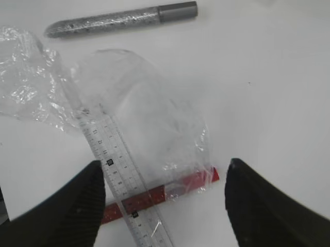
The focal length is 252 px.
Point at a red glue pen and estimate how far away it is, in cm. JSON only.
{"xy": [194, 181], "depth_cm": 23.5}
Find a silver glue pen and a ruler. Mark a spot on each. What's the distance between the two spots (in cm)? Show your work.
Silver glue pen: at (118, 21), depth ~ 21.4 cm
Ruler: at (110, 154), depth ~ 23.0 cm
Gap across the image ~ 11.6 cm
Depth gap = 23.0 - 21.4 = 1.6 cm
Straight-line distance = sqrt(gap across the image**2 + depth gap**2) = sqrt(11.6**2 + 1.6**2) = 11.7 cm
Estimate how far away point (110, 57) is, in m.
0.228
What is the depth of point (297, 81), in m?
0.231
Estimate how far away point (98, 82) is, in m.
0.230
